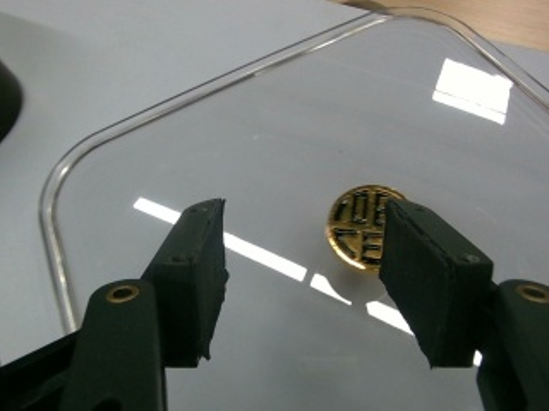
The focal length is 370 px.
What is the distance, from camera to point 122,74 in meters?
0.227

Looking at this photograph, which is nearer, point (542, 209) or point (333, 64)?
point (542, 209)

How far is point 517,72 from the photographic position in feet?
0.652

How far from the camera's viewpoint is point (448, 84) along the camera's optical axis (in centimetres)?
19.9

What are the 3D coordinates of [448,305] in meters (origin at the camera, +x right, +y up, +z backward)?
(0.033, -0.019, -0.071)

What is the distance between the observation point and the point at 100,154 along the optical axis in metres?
0.200

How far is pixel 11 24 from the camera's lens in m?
0.261

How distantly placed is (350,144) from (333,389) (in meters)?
0.112

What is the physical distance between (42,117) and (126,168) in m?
0.071

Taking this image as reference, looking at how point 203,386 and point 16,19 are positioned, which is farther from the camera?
point 16,19

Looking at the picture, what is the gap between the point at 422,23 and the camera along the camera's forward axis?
0.223 meters

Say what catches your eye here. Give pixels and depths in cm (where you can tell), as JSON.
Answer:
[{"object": "clear square lid", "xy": [271, 146]}, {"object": "small gold emblem", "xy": [361, 225], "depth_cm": 13.0}]

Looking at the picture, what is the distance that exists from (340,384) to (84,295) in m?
0.116

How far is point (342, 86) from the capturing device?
0.206 meters

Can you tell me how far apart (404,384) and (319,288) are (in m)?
0.047

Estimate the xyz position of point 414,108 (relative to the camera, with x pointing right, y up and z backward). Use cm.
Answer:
(7.3, 5.1, -19.4)

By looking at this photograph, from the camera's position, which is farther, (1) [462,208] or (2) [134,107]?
(2) [134,107]

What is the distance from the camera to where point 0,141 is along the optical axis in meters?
0.209
